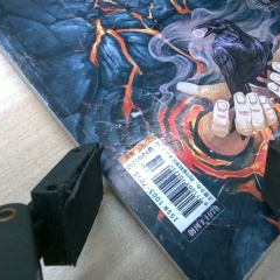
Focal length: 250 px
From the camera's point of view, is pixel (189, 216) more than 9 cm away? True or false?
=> True.
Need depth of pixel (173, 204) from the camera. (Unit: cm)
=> 13.7 cm.
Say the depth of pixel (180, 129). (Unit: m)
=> 0.164 m.
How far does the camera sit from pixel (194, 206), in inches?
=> 5.4 in.
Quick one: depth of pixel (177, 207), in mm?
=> 136 mm.
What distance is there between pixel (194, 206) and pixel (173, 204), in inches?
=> 0.5 in.
